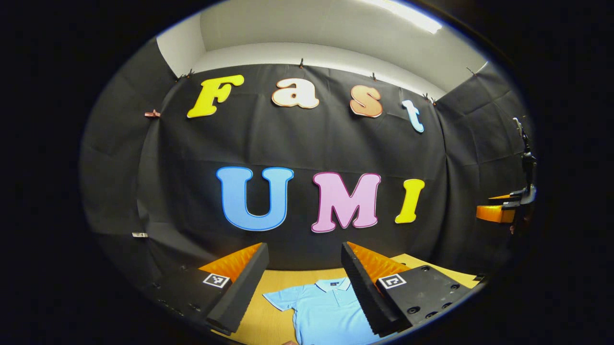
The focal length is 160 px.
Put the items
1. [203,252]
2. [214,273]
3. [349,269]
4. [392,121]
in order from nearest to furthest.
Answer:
[214,273]
[349,269]
[203,252]
[392,121]

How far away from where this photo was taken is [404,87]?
2.951 feet

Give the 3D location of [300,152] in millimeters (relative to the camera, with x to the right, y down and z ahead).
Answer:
(-44, -113, 655)

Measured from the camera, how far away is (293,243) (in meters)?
0.644

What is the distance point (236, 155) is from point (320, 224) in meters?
0.494

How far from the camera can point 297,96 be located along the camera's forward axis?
0.711 m

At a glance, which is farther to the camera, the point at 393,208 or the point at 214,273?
the point at 393,208

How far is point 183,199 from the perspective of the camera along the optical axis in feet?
1.782

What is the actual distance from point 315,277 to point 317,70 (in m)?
1.348

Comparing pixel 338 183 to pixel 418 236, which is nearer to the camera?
pixel 338 183

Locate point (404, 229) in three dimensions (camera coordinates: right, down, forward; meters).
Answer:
(0.562, 0.363, 0.755)

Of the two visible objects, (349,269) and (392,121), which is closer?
(349,269)

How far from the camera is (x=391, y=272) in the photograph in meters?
0.074

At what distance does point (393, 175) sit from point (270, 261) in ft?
2.604

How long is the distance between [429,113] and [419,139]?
1.128ft

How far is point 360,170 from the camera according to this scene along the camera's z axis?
0.698 meters

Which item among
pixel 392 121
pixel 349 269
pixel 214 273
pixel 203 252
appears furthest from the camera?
pixel 392 121

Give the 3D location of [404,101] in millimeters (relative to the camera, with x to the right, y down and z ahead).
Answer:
(645, -581, 795)

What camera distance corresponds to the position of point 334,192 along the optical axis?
26.15 inches

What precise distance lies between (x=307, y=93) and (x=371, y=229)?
881 mm

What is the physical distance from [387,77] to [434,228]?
1396 millimetres

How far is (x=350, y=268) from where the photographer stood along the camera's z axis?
0.104m

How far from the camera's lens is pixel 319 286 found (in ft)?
1.772
